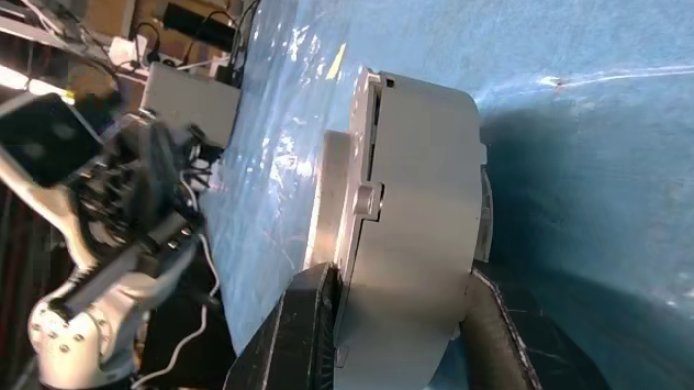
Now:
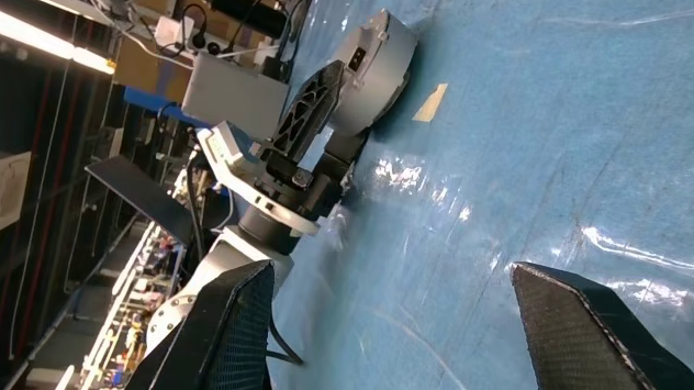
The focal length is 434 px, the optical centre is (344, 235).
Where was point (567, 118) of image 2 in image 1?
[410, 38]
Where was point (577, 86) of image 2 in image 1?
[415, 14]
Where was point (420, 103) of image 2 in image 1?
[329, 65]
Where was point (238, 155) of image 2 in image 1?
moved
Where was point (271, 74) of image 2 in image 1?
[224, 80]
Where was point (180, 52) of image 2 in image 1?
[135, 69]
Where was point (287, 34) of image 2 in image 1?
[237, 45]
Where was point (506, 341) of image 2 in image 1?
hidden
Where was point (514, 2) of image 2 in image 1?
out of view
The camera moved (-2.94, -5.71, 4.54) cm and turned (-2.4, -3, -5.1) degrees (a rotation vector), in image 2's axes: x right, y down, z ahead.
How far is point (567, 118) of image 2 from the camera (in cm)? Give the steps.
Same point in image 1: (410, 38)
Lens distortion: small
Without the rotation = (410, 38) rotated by (2.4, 3, 5.1) degrees = (454, 21)
Parallax in x = 454 - 567 = -113 px
Pixels from centre = 454 - 344 = 110 px
Depth = (focal length * move right - pixels from centre * move ahead) / parallax = (434 * (-2.94) - 110 * 4.54) / (-113) = (-1275.96 - 499.4) / (-113) = -1775.36 / (-113) = 15.7 cm
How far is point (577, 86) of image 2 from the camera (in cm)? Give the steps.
Same point in image 1: (415, 14)
Lens distortion: small
Without the rotation = (415, 14) rotated by (2.4, 3, 5.1) degrees = (461, -4)
Parallax in x = 461 - 577 = -116 px
Pixels from centre = 461 - 344 = 117 px
Depth = (focal length * move right - pixels from centre * move ahead) / parallax = (434 * (-2.94) - 117 * 4.54) / (-116) = (-1275.96 - 531.18) / (-116) = -1807.14 / (-116) = 15.6 cm
